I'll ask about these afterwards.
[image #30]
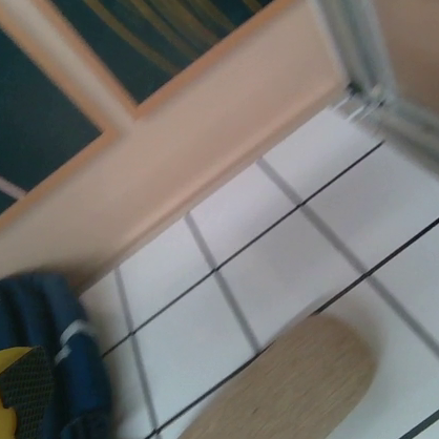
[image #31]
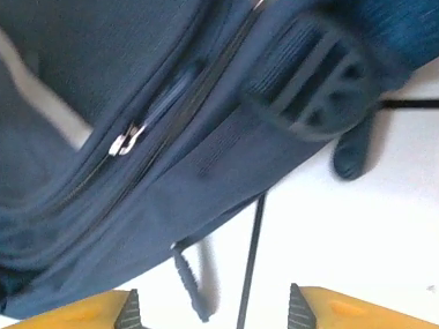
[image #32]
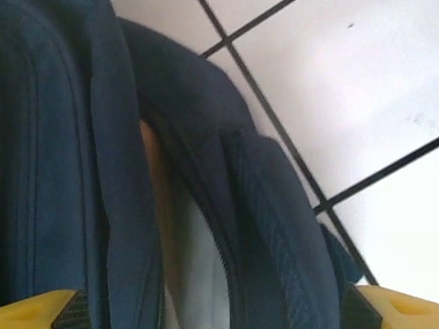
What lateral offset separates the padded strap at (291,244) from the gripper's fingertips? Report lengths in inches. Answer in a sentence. For the fingers to line up with the padded strap at (291,244), the hand should shift 1.1 inches to the right.
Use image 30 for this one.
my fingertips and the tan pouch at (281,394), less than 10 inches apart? Yes
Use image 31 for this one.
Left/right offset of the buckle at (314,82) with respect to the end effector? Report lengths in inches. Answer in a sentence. The arm's lateral step to align the jaws with the buckle at (314,82) is 1.1 inches to the right.
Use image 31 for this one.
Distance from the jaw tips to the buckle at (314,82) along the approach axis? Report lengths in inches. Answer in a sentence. Only counting the approach direction, the buckle at (314,82) is forward of the fingertip plane by 2.1 inches.
